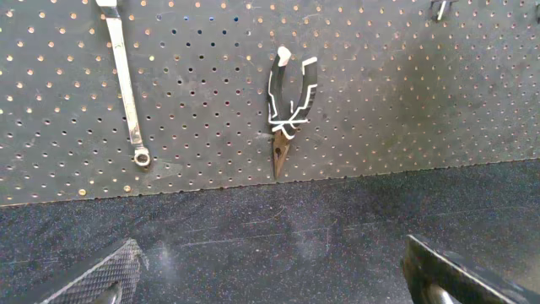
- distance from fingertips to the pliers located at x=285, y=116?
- Roughly 0.257 m
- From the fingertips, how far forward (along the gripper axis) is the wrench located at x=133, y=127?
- Roughly 0.206 m
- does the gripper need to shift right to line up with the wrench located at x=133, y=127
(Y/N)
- N
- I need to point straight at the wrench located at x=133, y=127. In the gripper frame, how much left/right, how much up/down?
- Left by 0.160 m; down by 0.037 m
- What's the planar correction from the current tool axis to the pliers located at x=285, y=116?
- Right by 0.010 m; down by 0.038 m
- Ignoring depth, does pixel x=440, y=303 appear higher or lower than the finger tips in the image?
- Lower
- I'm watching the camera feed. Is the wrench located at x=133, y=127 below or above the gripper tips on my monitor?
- Above
